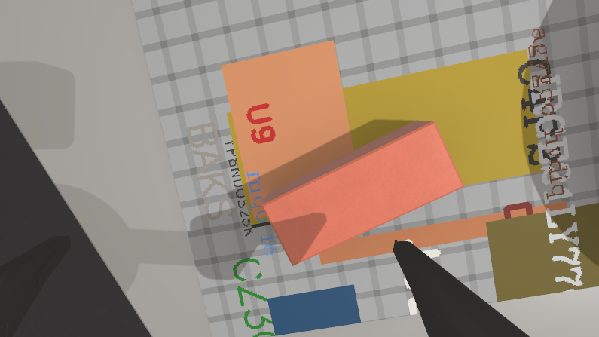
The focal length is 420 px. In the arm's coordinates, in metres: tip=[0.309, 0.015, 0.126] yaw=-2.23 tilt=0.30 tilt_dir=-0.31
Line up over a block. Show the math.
Block: pixel (362, 191)
Where the gripper would land: (263, 197)
Gap right in the picture ≈ 0.047 m
Gap up in the picture ≈ 0.011 m
Picture right, in the arm's axes = (cos(yaw), sin(yaw)) = (cos(-2.23), sin(-2.23)) = (-0.612, -0.790)
Picture up, in the arm's axes = (-sin(yaw), cos(yaw)) = (0.790, -0.612)
Move = gap right * picture right + gap up * picture up = 0.047 * (-0.612, -0.790) + 0.011 * (0.790, -0.612) = (-0.020, -0.044) m
Goal = tip + move = (0.309, 0.015) + (-0.020, -0.044) = (0.289, -0.029) m
Distance to move = sqrt((-0.020)^2 + (-0.044)^2) = 0.048 m
Lined up to begin with (within 0.02 m)? 0.048 >= 0.02, so no
